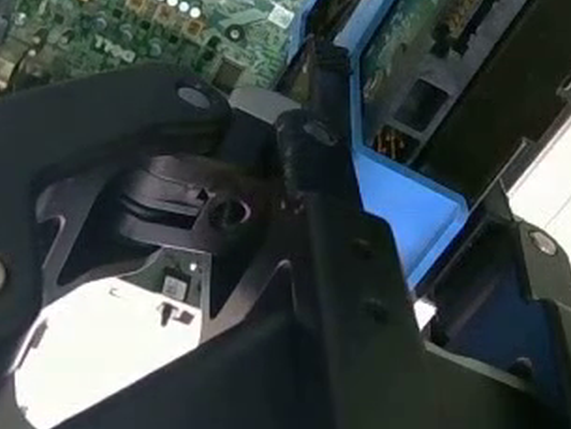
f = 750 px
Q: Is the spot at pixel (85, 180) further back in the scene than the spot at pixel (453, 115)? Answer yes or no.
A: no
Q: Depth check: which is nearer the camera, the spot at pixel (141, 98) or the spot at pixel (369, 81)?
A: spot at pixel (141, 98)
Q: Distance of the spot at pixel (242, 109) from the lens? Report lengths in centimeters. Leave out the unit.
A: 11.7
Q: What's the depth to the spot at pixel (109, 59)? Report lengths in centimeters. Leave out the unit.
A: 47.0
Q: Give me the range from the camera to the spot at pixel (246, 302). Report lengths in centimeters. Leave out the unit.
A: 10.1
